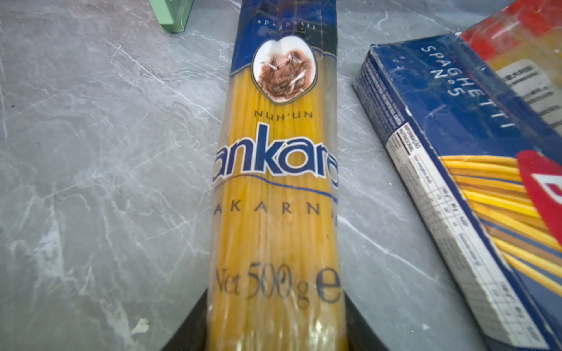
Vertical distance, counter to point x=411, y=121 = 2.7 cm
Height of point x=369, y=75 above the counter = 2.1 cm
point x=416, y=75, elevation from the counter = 3.3 cm
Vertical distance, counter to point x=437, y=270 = 0.0 cm
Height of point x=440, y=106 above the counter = 3.4 cm
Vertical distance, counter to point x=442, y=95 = 3.4 cm
